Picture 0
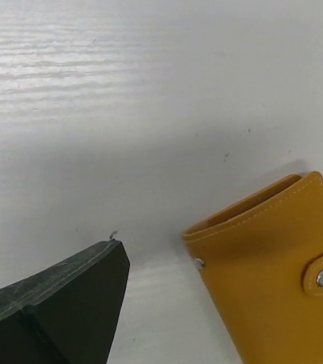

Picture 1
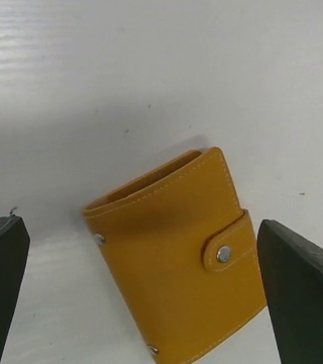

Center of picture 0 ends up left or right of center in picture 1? left
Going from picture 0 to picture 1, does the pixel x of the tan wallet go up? no
